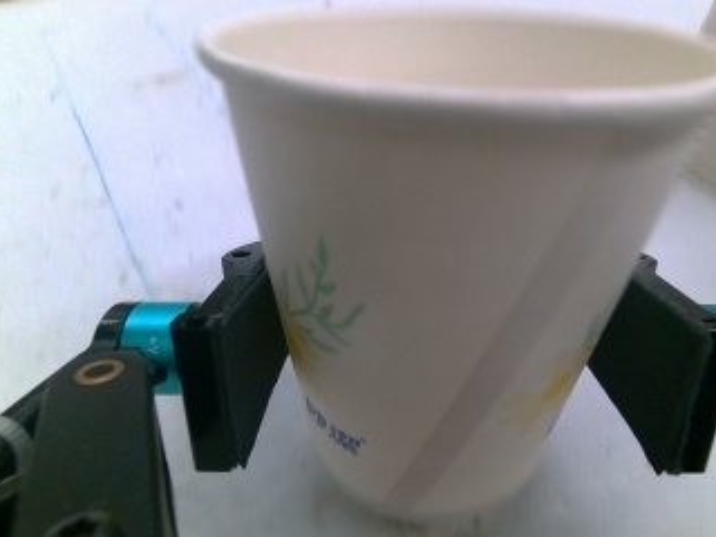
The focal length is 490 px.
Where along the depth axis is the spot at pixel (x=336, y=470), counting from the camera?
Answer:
~10.5 cm
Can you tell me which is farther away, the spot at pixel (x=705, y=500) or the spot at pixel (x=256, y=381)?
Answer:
the spot at pixel (x=705, y=500)
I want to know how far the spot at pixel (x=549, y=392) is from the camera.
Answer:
~7.5 cm
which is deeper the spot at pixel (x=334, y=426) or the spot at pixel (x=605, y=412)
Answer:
the spot at pixel (x=605, y=412)
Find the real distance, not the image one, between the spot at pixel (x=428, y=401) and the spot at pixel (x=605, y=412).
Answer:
~7.3 cm
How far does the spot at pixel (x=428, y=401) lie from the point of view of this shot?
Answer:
~7.1 cm
